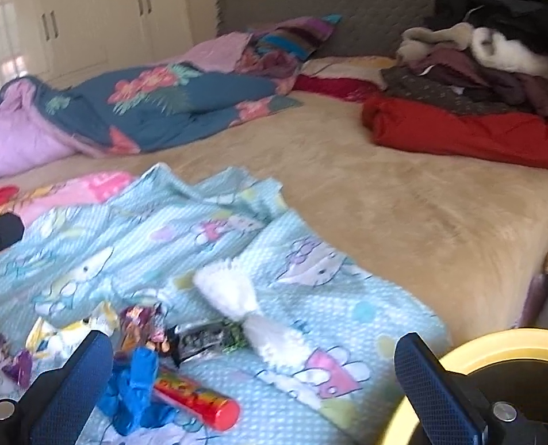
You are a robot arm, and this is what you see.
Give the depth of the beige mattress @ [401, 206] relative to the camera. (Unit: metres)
0.513 meters
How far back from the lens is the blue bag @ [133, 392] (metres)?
0.224 meters
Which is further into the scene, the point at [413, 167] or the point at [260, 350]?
the point at [413, 167]
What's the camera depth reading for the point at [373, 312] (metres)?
0.312 meters
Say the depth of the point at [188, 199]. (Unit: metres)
0.546 meters
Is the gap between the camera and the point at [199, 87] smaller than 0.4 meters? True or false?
false
